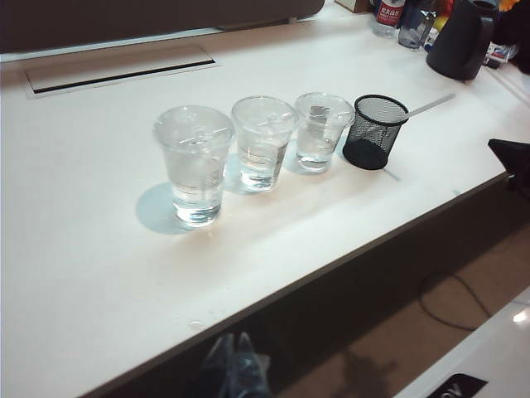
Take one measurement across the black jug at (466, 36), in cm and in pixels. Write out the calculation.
Physical span ≈ 11.4 cm
Endpoints: (445, 26), (488, 46)
Apparent span = √((488 - 445)² + (46 - 26)²) = 47 px
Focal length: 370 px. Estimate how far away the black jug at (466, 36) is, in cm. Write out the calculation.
Depth = focal length · physical span / apparent span = 370 · 11.4 / 47 = 89.7 cm
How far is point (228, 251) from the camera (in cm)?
50.7
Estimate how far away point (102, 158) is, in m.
0.60
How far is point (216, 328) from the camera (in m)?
0.44
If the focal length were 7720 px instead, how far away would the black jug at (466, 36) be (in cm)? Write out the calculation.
Depth = focal length · physical span / apparent span = 7720 · 11.4 / 47 = 1872.5 cm
